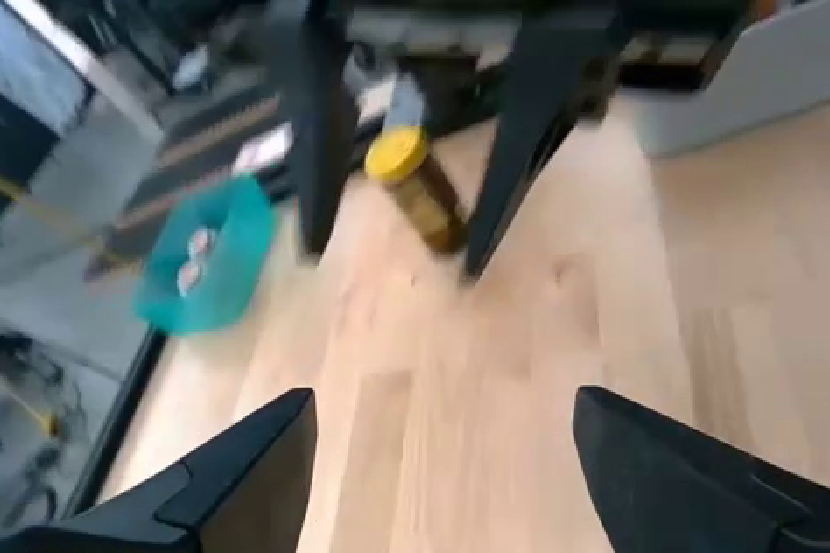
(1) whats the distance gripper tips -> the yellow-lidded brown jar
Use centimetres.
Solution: 33.5
